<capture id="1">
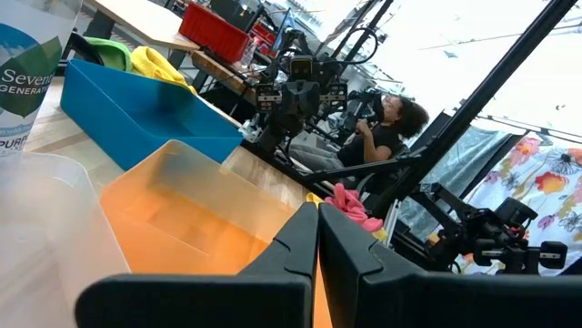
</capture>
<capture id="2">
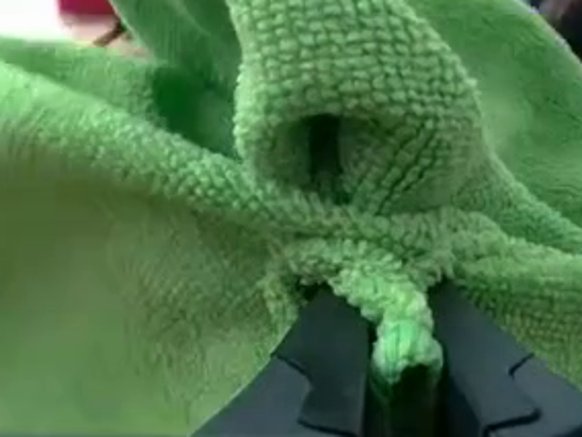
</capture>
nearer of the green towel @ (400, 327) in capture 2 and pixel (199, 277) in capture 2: green towel @ (400, 327) in capture 2
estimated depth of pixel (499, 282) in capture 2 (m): 0.10
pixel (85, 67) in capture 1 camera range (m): 0.43
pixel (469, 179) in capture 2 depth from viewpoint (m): 0.10
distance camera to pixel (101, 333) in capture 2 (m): 0.13
